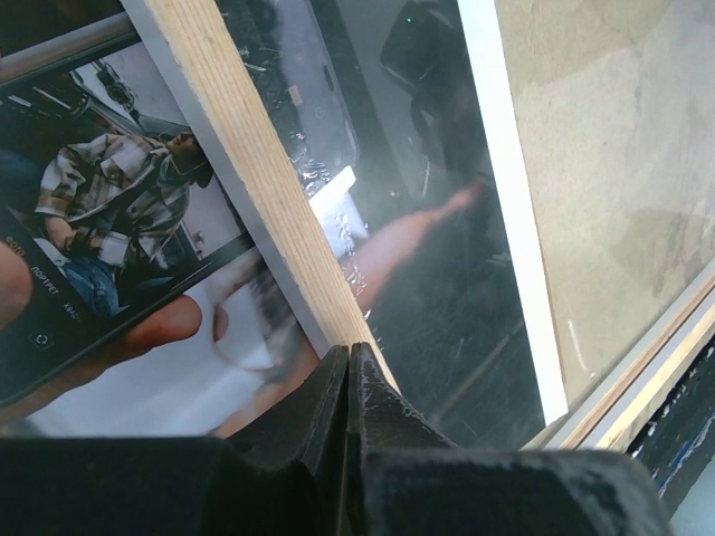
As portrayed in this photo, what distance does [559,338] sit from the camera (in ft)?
0.854

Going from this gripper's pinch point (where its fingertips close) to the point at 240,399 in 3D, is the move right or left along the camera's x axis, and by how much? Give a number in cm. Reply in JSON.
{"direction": "left", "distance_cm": 3.8}

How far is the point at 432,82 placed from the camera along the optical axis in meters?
0.176

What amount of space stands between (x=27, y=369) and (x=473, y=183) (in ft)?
0.537

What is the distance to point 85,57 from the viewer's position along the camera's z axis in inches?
4.79

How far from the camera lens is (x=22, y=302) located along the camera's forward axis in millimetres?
126

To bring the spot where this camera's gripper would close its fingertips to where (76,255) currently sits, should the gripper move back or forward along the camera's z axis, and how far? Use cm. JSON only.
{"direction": "back", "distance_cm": 1.8}

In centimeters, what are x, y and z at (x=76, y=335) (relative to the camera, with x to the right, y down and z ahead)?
(-7.7, 1.9, 13.4)

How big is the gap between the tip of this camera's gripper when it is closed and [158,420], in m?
0.064

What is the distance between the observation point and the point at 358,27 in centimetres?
15.6

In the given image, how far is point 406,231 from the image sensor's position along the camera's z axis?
0.603 feet

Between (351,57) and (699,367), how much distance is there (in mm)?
380

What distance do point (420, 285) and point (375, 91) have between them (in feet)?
0.249

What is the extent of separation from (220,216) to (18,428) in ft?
0.259

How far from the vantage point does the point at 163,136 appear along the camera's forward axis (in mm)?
134

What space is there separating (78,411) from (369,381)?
8.9 centimetres

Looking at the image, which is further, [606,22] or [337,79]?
[606,22]

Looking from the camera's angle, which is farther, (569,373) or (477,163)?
(569,373)

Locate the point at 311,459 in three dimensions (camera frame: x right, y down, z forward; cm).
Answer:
(-0.6, 2.6, 6.5)

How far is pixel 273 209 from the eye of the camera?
0.453 feet

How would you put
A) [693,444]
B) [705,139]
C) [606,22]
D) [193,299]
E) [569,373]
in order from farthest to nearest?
[693,444], [705,139], [569,373], [606,22], [193,299]

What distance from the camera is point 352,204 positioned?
0.555ft

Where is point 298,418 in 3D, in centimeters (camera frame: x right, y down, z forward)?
(-1.1, 2.7, 8.7)

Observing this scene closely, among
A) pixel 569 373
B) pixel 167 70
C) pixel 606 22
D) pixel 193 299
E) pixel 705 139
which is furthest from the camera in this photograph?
pixel 705 139

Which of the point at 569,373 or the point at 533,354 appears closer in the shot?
the point at 533,354

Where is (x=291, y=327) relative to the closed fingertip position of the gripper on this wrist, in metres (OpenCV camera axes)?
(-0.021, -0.006, 0.020)

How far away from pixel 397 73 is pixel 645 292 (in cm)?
23.5
